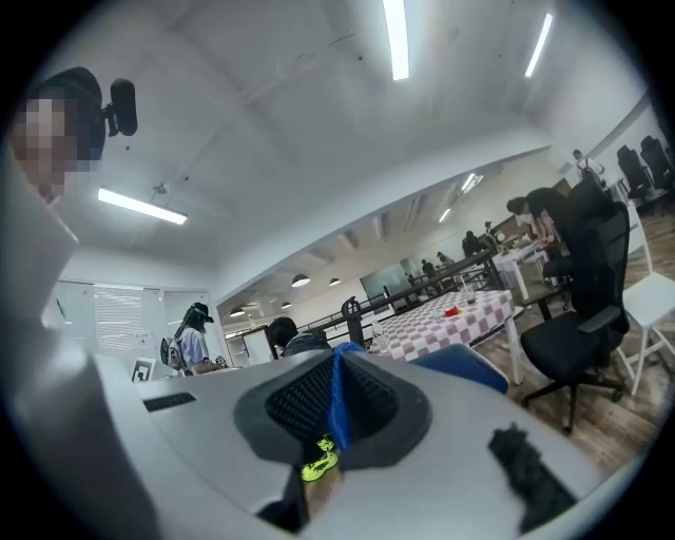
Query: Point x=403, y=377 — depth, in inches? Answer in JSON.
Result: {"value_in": 2.7}
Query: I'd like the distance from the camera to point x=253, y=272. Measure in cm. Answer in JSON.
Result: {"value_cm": 256.7}
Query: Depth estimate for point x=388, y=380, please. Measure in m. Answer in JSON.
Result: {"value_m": 0.067}
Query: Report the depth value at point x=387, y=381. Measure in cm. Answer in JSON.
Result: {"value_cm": 6.6}
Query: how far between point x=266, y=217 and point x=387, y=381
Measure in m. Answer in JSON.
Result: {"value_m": 3.085}
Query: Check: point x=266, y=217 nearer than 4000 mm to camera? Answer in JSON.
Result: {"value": true}
